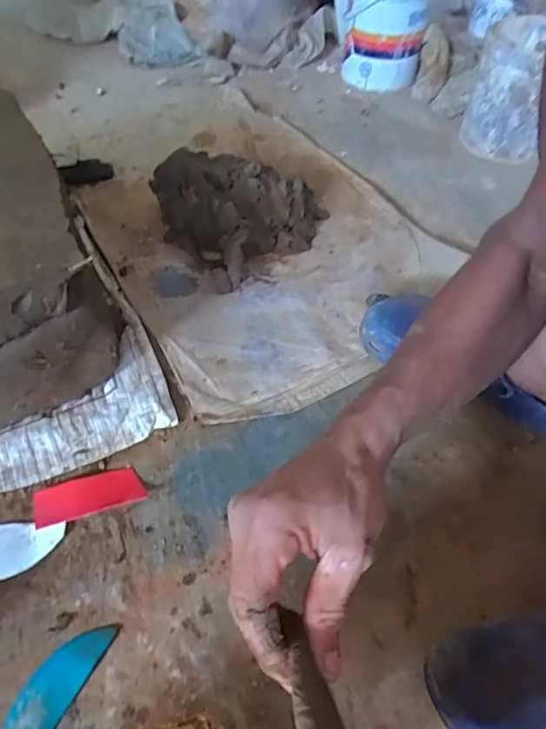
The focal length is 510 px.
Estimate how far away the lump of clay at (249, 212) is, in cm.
77.8
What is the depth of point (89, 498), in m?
0.523
